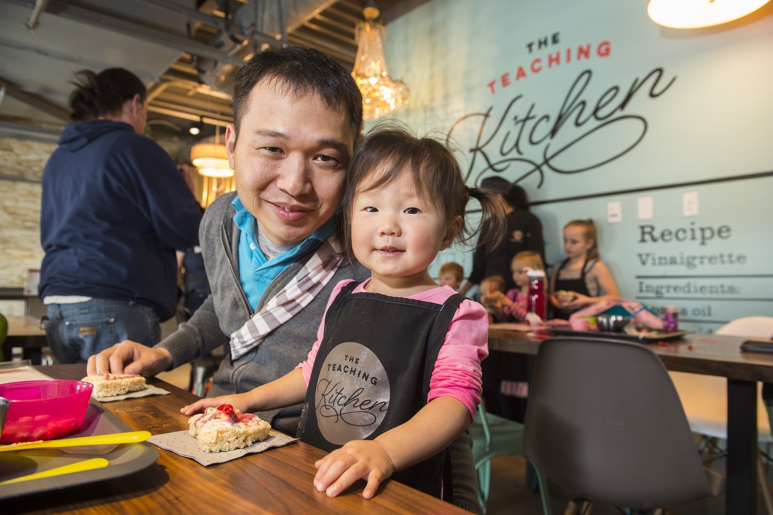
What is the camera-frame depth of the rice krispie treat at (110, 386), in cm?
96.2
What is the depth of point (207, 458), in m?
0.671
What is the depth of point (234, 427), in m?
0.688
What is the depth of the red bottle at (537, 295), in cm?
297.9
